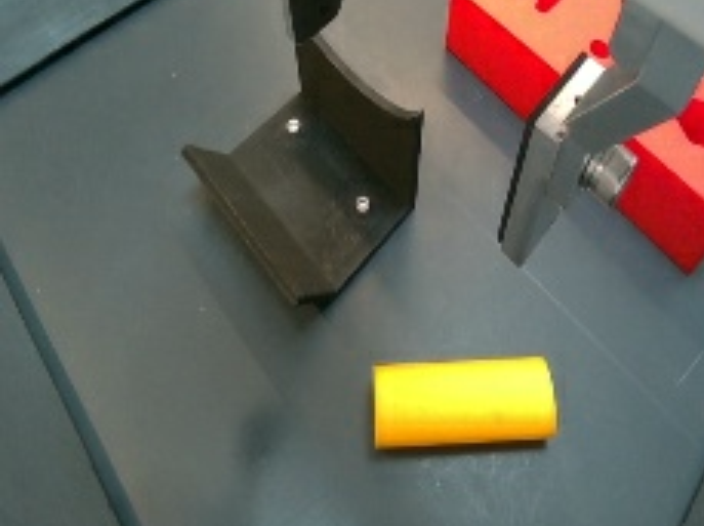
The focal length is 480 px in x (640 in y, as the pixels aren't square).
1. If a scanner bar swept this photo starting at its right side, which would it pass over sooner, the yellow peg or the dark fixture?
the yellow peg
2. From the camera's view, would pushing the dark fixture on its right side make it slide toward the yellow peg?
no
